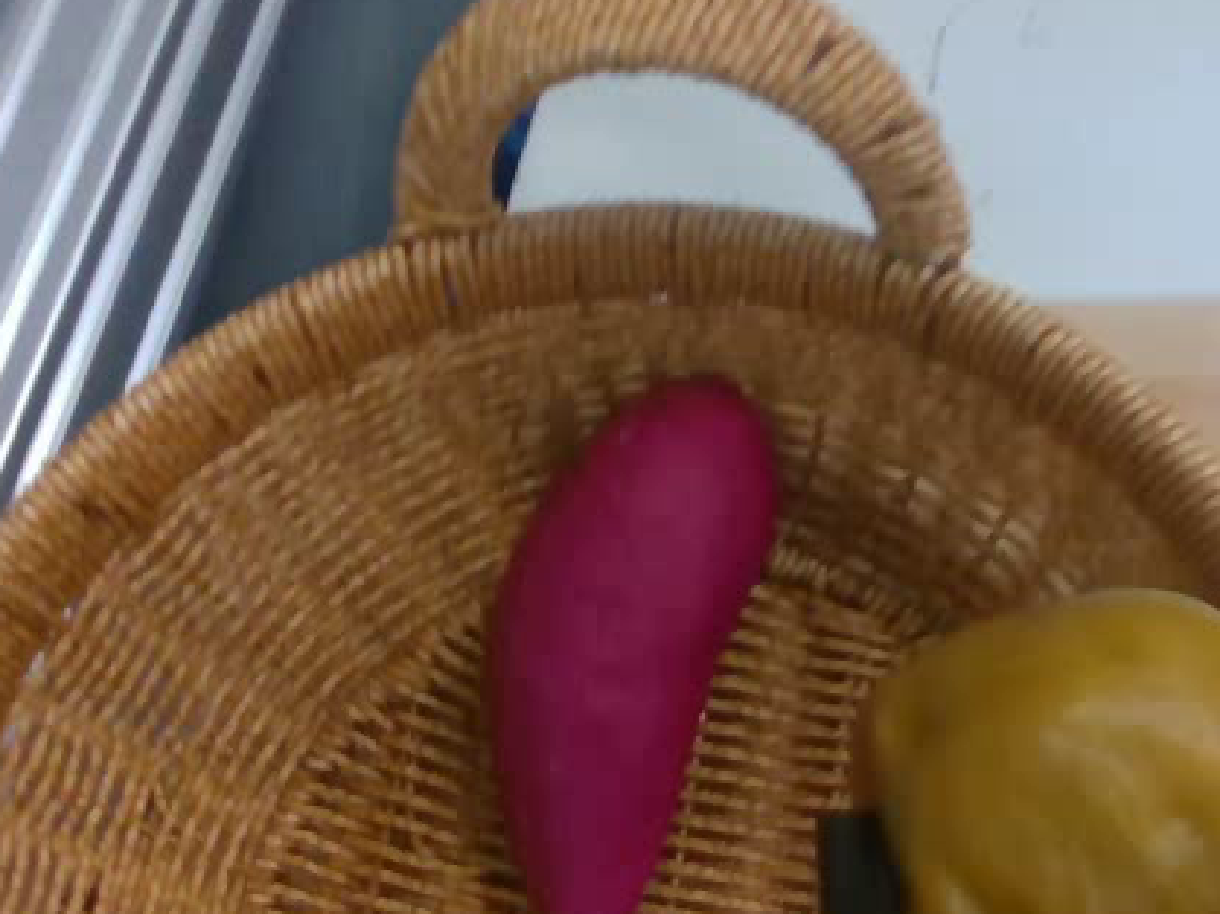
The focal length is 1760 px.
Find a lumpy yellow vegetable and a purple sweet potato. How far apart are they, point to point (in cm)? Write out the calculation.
Lumpy yellow vegetable: pixel (1119, 839), depth: about 15.7 cm
Purple sweet potato: pixel (636, 569), depth: about 33.0 cm
Gap across the image: about 6.5 cm
Depth gap = 33.0 - 15.7 = 17.3 cm
Total distance = sqrt(gap across the image^2 + depth gap^2) = sqrt(6.5^2 + 17.3^2) = 18.5 cm
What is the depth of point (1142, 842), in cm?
15.7
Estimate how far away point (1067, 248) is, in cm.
41.4
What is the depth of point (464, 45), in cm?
29.2
